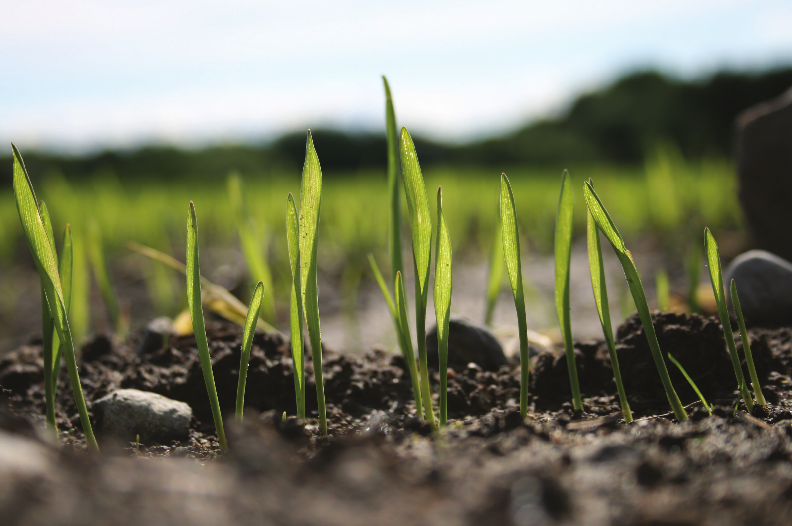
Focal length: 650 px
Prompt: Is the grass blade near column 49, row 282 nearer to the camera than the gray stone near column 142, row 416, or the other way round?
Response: grass blade

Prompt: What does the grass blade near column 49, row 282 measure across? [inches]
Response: 0.2

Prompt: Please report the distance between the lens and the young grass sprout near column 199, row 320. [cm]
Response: 17.8

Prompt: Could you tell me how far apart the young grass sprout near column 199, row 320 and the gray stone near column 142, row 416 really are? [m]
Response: 0.048

